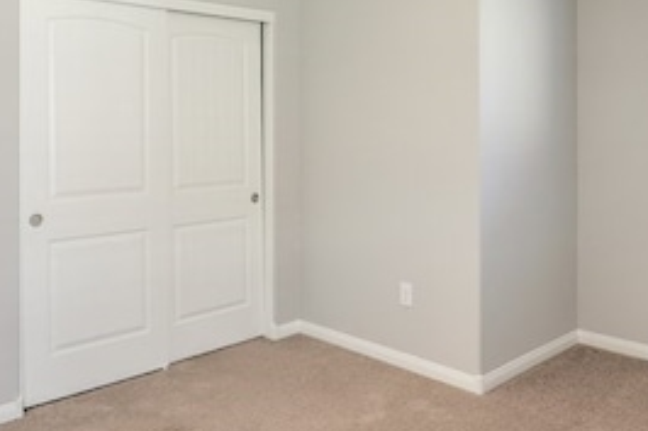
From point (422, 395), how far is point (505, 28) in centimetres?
194

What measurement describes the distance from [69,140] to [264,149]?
1.28 m

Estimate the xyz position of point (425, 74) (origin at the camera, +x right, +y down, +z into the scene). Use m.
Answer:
(0.55, -0.77, 3.58)

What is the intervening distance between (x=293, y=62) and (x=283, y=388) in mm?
2013

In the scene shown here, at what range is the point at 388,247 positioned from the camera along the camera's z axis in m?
3.91

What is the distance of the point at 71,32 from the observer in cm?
331

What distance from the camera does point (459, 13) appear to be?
3.38m

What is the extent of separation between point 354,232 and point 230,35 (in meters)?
1.42

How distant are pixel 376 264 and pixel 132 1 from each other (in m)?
2.00

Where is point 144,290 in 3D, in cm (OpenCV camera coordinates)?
(-98, 40, 377)

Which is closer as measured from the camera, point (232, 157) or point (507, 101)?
point (507, 101)

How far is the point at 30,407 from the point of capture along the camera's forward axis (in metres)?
3.34

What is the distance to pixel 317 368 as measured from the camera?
3.85 m

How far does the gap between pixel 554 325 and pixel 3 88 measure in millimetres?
3234

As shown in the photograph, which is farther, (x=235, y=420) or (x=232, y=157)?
(x=232, y=157)

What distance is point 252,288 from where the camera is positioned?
4.35m

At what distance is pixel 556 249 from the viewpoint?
4014 mm

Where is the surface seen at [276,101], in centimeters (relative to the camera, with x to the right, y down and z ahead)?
(-30, -74, 424)

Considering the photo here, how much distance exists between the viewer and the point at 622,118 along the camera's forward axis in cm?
390

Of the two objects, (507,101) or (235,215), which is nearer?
(507,101)

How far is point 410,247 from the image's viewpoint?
3.78 m
